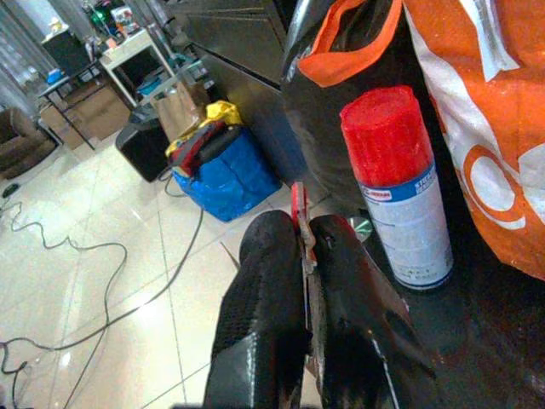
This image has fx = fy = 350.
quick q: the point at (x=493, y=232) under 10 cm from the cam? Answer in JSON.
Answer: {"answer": false}
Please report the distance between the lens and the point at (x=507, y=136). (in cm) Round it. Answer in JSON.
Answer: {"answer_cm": 21}
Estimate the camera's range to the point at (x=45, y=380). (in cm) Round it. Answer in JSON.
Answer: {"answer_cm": 114}
